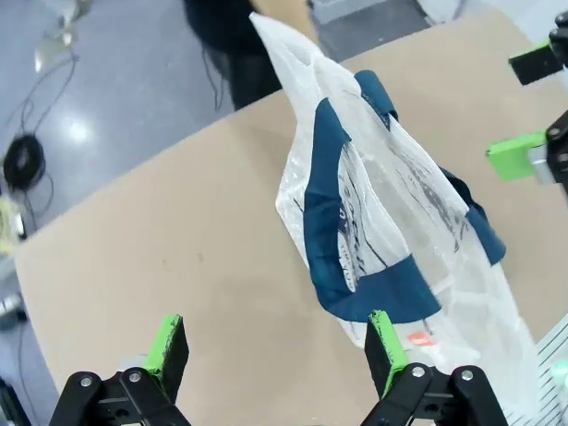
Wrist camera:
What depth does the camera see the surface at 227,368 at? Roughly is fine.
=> roughly 45 centimetres
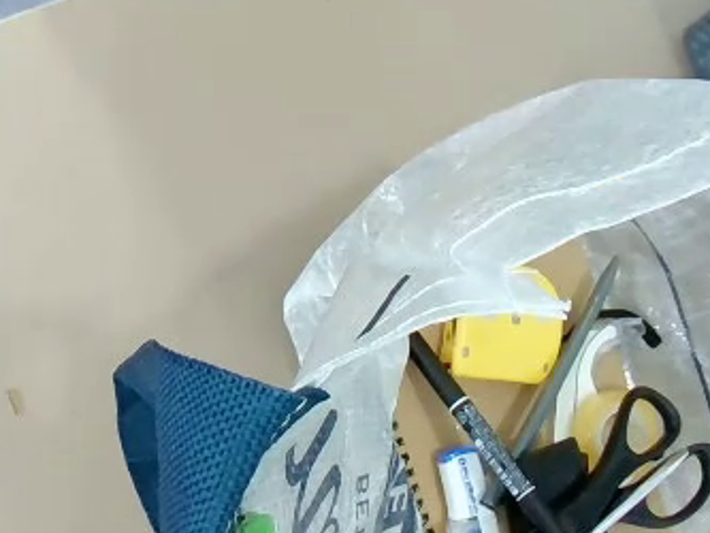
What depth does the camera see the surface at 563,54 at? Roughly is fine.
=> roughly 43 centimetres
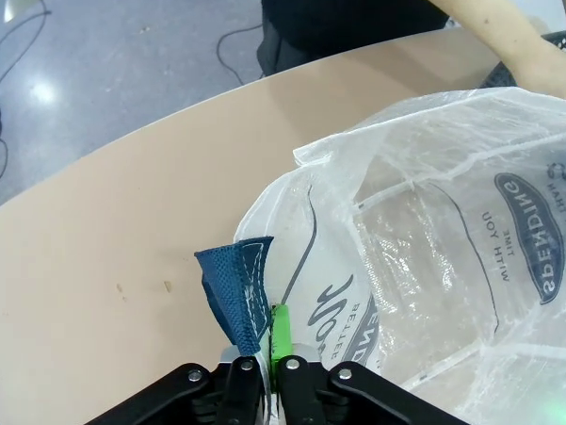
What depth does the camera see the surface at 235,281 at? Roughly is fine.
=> roughly 12 centimetres
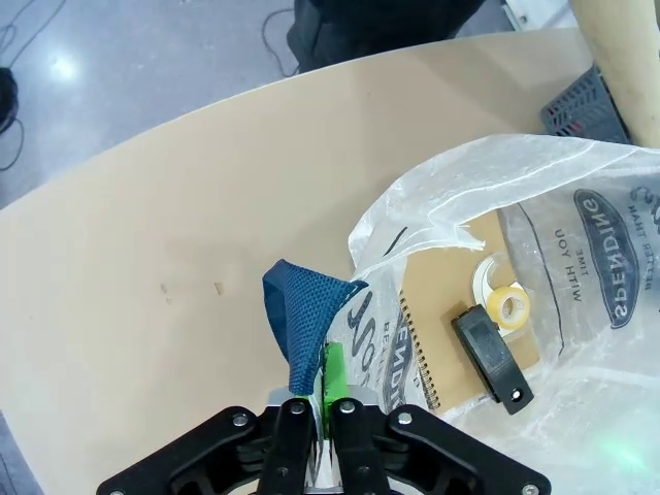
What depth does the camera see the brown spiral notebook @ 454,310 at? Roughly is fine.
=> roughly 31 centimetres
